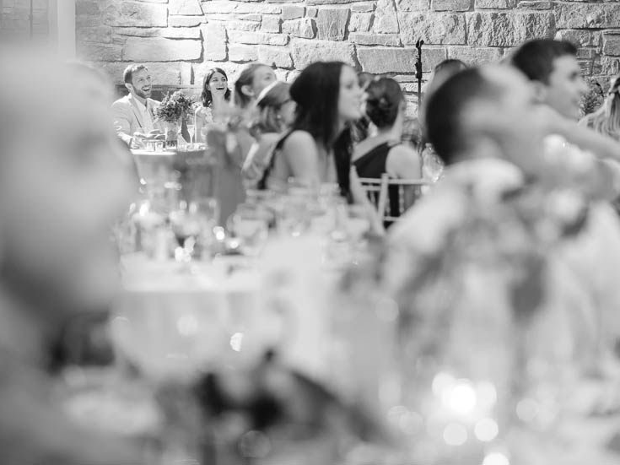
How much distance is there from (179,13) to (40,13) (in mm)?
1578

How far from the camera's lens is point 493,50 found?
1348cm

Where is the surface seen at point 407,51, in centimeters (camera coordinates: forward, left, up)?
(1357, -78, 146)

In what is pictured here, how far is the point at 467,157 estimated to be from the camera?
2.86 meters

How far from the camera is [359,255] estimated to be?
373cm

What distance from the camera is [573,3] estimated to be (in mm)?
13378

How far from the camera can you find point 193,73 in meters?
13.8

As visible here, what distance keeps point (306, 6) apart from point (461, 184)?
36.7 ft

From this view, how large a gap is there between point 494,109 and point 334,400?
130cm

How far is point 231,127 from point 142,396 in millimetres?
3855

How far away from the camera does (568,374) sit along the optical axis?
2352mm

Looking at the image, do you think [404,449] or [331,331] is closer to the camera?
[404,449]

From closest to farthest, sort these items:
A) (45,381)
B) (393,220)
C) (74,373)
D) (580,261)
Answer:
1. (45,381)
2. (74,373)
3. (580,261)
4. (393,220)

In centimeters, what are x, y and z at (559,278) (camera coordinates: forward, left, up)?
(233, -35, -6)

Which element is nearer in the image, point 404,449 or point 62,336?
point 62,336

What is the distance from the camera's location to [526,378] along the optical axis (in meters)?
2.25

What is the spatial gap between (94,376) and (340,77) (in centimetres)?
364

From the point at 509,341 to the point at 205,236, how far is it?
1966 mm

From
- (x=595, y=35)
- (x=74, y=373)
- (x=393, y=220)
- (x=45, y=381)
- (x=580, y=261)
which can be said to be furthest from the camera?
(x=595, y=35)

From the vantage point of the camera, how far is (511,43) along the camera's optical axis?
531 inches

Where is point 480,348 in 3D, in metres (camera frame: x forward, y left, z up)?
(2.21, -0.22, -0.15)

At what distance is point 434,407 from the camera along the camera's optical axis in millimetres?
2175

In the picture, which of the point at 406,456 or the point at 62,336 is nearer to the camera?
the point at 62,336
